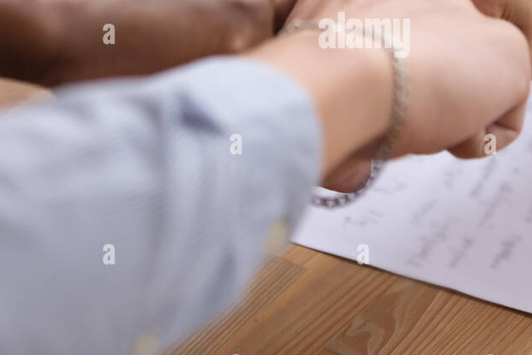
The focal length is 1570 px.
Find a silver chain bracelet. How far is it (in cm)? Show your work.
Location: (390, 127)
Edge pixels: (356, 200), (385, 39)
Apparent size = sqrt((385 - 356)**2 + (200 - 39)**2) = 164 px
Physical size ~ 5.8 cm
Distance from the camera = focal length * physical size / apparent size = 1570 * 5.8 / 164 = 55.5 cm
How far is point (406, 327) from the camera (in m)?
0.618
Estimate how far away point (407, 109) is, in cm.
55.5
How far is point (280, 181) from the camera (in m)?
0.494
